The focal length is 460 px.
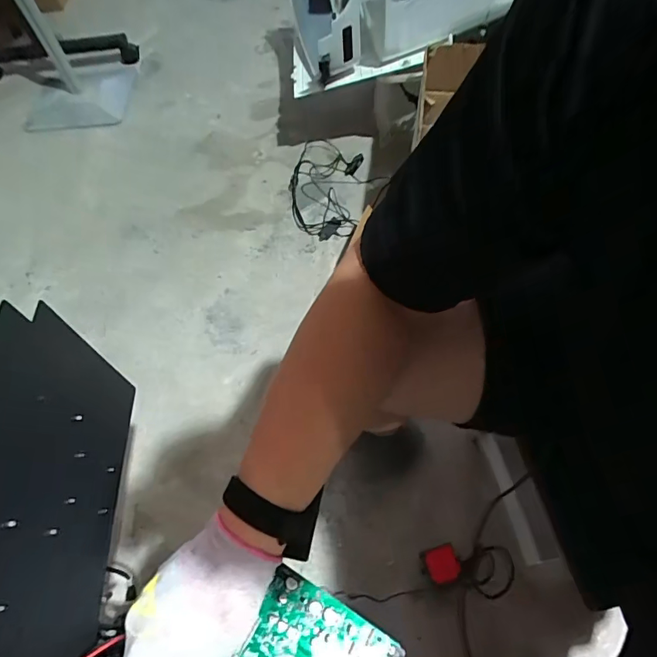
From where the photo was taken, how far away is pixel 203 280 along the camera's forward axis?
1140 millimetres

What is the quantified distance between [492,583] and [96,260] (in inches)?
42.32

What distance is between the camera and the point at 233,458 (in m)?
0.912

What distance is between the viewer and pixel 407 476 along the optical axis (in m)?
0.919

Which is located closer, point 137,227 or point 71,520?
point 71,520

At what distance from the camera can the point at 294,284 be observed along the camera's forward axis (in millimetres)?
1124

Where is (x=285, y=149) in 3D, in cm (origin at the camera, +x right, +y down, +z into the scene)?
(-12.6, -52.2, 133.6)

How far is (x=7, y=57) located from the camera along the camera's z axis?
5.039 ft

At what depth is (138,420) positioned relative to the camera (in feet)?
3.249

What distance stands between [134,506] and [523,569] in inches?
28.83

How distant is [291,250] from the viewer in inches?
46.47

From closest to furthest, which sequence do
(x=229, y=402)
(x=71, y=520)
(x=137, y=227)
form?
1. (x=71, y=520)
2. (x=229, y=402)
3. (x=137, y=227)

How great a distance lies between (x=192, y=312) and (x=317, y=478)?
0.840 m

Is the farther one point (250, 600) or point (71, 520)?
point (71, 520)

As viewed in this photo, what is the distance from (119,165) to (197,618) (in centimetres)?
138.8

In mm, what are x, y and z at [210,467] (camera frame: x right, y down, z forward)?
(-230, 271, 892)

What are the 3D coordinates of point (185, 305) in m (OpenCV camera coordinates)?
(-0.347, -0.056, 1.115)

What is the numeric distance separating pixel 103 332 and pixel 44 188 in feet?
1.690

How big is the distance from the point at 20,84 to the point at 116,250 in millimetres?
659

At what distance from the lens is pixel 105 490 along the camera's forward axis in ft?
1.914

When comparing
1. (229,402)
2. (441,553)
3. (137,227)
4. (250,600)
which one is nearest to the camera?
(250,600)

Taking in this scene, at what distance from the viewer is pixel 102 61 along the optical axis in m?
1.343

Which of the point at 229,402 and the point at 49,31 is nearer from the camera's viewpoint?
the point at 229,402
